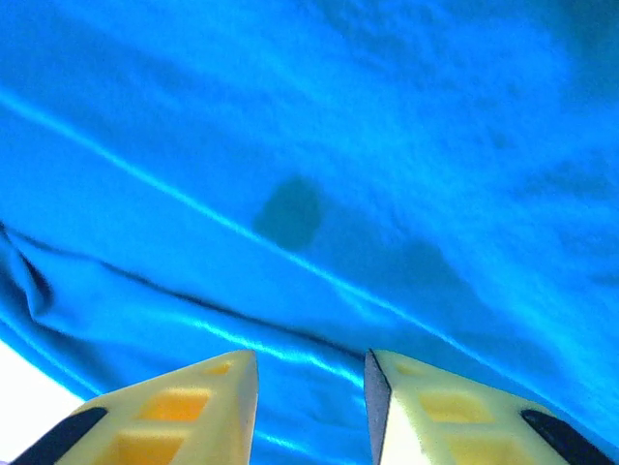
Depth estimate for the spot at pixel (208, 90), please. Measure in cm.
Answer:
10.3 centimetres.
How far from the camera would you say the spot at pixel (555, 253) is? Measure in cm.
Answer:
9.4 centimetres.
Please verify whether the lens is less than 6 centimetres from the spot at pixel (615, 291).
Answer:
No.
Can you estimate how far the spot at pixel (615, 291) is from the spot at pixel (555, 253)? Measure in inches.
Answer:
0.7 inches.
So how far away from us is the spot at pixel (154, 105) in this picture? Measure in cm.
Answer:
10.7 centimetres.
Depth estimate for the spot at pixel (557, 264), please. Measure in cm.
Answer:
9.6 centimetres.
